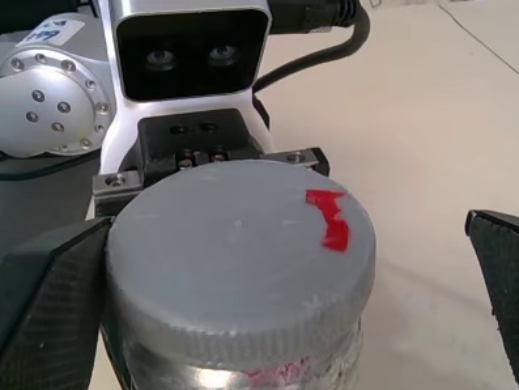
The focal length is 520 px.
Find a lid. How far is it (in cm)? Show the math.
Pixel: (242, 261)
Opposite edges: (107, 265), (374, 265)
Size in the image = 374 - 107 = 267 px
True size: about 4.4 cm
Distance from the camera = focal length * true size / size in the image = 520 * 4.4 / 267 = 8.6 cm
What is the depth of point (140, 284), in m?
0.082
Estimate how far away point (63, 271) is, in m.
0.072
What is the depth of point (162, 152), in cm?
14.6
